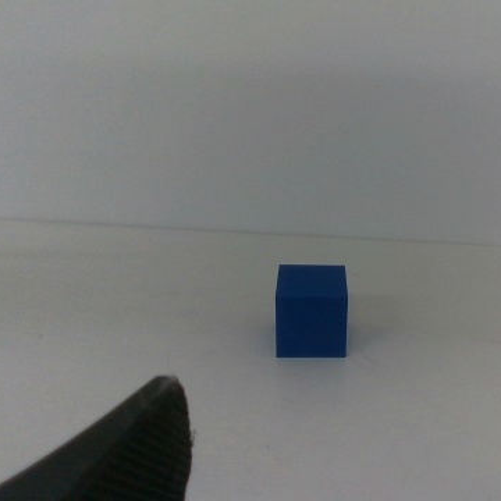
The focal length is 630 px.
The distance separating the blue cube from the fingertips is 316 millimeters.
